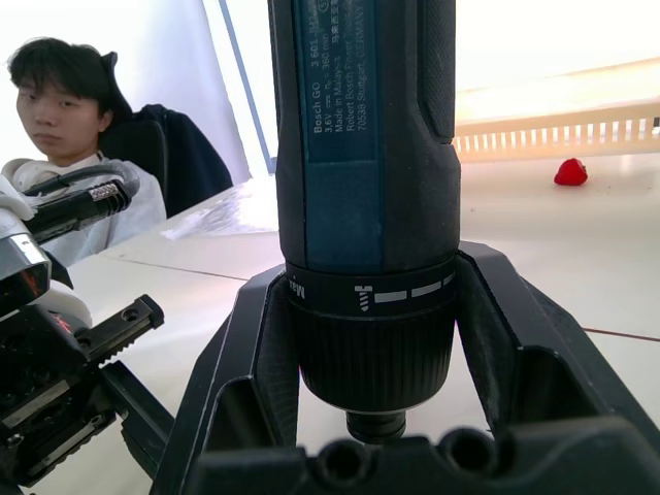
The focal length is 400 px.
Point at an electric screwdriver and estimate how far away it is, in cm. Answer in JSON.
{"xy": [369, 167], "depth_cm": 6.9}
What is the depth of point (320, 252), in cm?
7.5
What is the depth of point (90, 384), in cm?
13.5
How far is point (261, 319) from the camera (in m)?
0.07
